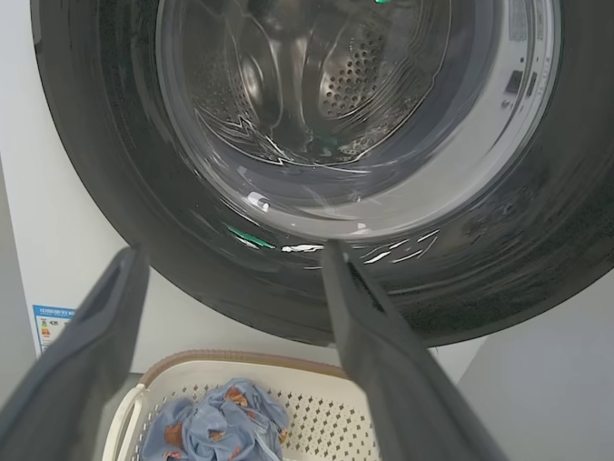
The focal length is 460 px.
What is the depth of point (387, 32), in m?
0.40
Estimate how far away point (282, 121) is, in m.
0.44
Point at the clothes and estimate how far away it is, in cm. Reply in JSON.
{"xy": [213, 451], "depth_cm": 41.5}
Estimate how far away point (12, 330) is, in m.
0.63
